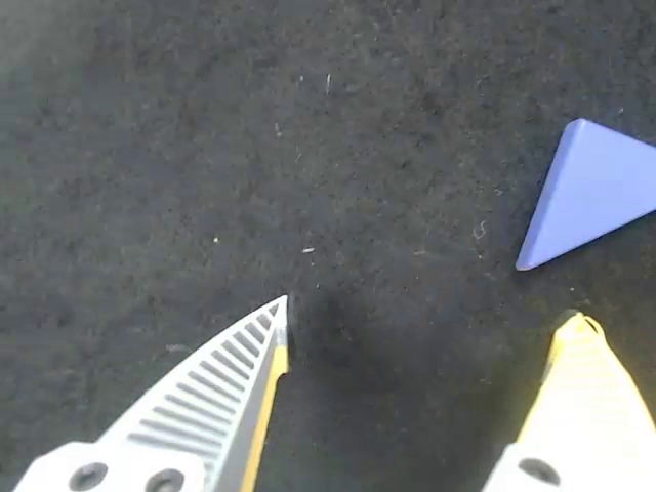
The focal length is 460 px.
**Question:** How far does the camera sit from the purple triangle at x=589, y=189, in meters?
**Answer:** 0.137 meters.

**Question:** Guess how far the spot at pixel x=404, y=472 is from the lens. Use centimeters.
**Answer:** 14.4 centimeters.

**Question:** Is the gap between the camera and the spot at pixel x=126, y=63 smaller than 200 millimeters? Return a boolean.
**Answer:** True

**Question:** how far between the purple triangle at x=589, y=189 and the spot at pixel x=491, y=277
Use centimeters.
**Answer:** 3.8 centimeters.

